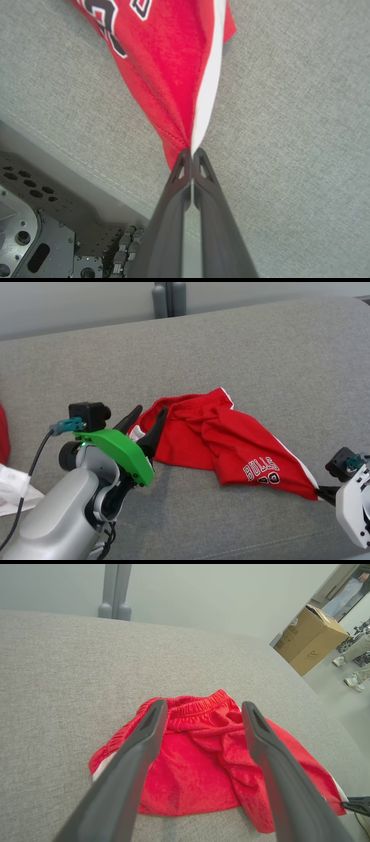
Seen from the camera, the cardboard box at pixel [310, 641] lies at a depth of 100 centimetres.
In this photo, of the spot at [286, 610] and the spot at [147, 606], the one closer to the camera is the spot at [147, 606].
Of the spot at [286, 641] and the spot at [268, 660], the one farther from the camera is the spot at [286, 641].
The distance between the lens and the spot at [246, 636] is 53 centimetres.
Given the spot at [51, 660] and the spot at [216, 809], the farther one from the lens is the spot at [51, 660].
